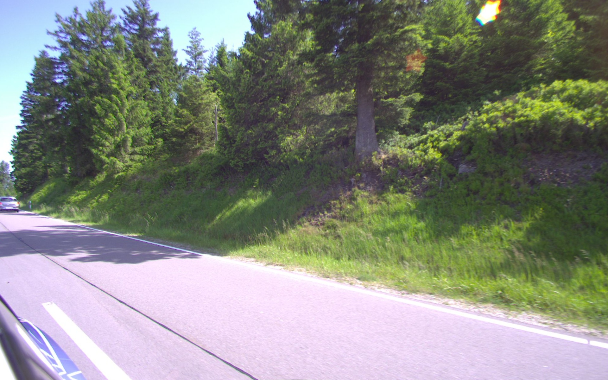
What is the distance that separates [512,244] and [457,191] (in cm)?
225

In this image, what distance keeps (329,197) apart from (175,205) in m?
9.50

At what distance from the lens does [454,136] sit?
32.2 feet

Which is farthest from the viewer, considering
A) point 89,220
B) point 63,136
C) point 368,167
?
point 63,136

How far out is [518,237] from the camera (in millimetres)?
6561

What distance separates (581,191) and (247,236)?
9092 millimetres

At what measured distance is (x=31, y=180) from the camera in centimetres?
5777

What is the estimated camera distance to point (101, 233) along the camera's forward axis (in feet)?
44.9

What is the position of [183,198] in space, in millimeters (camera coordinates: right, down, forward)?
(-6209, 505, 17001)

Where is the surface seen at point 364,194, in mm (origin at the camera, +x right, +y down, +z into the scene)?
(2059, 186, 10030)

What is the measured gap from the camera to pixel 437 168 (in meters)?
9.39

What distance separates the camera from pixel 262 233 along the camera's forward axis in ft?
35.2

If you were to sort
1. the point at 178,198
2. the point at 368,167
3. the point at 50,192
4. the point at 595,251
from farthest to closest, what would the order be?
the point at 50,192
the point at 178,198
the point at 368,167
the point at 595,251

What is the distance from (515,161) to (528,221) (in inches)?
68.9

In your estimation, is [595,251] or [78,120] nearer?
[595,251]

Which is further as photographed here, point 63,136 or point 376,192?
point 63,136

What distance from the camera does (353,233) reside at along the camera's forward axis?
8.84 m

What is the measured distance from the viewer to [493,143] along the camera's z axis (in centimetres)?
819

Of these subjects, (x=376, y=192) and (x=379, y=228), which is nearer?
(x=379, y=228)

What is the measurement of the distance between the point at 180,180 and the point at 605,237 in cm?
1782

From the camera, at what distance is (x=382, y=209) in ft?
30.2

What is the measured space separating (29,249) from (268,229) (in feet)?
22.9

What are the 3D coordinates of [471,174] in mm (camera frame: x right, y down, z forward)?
(4552, -371, 8370)
